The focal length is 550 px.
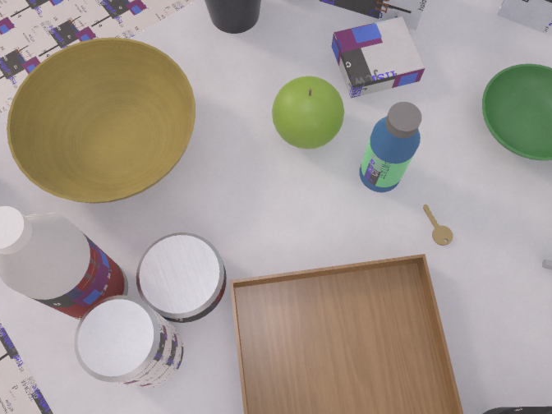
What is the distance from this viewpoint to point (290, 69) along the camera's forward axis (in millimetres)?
646

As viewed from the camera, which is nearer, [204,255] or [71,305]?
[71,305]

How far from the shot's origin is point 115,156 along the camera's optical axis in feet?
1.975

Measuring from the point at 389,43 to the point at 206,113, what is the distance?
225mm

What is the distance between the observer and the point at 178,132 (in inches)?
23.36

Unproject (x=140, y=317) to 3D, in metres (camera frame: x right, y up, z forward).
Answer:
(-0.105, -0.086, 0.423)

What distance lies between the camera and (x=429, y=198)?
1.932 ft

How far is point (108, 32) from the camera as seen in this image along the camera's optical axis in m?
1.688

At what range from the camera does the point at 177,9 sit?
1.719 meters

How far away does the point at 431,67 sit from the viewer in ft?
2.122

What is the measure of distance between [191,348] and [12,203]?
252mm

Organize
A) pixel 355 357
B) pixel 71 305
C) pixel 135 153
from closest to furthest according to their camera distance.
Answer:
1. pixel 71 305
2. pixel 355 357
3. pixel 135 153

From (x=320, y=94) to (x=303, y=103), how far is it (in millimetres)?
21

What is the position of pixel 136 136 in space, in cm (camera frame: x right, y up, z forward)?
(-15.6, 7.9, 61.1)

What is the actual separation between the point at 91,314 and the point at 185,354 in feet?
0.443

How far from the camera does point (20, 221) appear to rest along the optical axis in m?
0.365

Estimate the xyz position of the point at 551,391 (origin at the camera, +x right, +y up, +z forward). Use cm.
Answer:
(26.3, -17.6, 52.0)

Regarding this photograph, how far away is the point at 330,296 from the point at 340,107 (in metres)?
0.195

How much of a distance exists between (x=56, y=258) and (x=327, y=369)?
10.67 inches

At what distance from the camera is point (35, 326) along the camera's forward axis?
0.542 m

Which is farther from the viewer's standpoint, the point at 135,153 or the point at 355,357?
the point at 135,153

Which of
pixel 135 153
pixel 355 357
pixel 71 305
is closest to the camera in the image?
pixel 71 305
